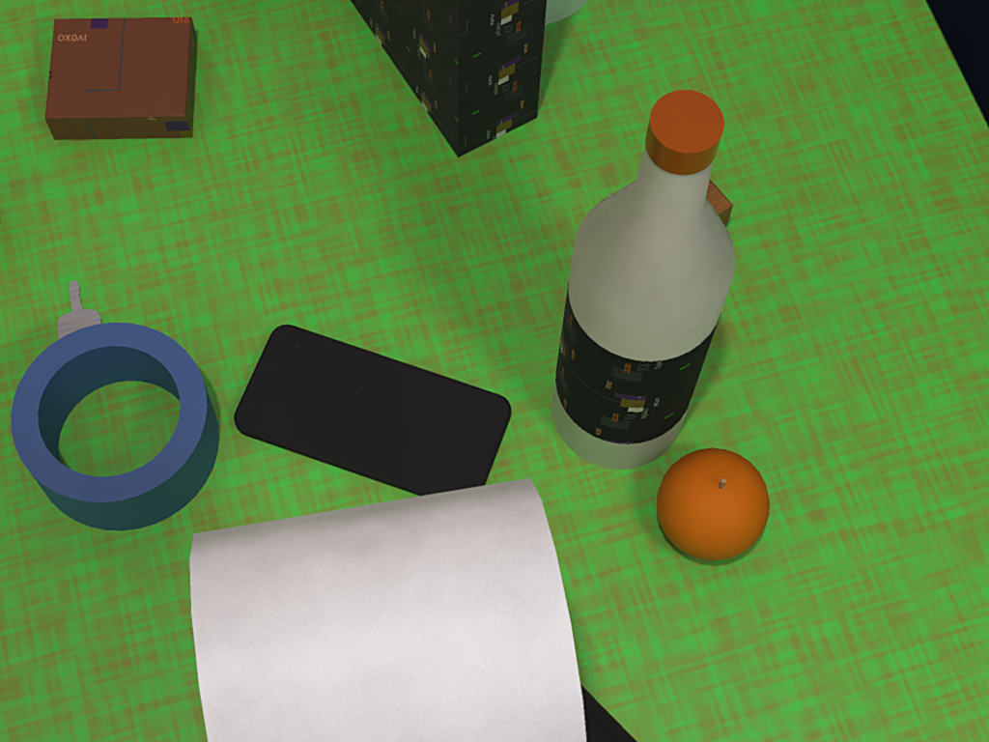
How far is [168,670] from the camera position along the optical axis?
2.766 feet

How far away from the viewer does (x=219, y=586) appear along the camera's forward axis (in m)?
0.497

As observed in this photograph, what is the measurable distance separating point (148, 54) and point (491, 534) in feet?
1.856

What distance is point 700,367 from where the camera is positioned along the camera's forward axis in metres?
0.810

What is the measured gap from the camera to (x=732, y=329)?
93.1 cm

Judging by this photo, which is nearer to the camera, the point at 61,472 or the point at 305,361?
the point at 61,472

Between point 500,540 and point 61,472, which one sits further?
point 61,472

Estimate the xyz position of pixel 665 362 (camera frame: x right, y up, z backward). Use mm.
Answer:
(83, 4, -761)

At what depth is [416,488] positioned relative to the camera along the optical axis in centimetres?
87.9

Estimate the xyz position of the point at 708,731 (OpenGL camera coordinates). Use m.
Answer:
(0.113, -0.191, -0.836)

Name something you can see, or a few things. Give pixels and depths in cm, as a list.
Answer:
- phone [371,413]: 89.6 cm

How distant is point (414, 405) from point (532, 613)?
41.6cm

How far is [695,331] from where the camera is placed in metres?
0.740

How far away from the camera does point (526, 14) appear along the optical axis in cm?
87.9

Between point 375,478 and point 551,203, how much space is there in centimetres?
20.7

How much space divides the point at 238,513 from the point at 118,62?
0.969ft

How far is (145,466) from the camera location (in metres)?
0.838

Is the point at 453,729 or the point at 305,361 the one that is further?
the point at 305,361
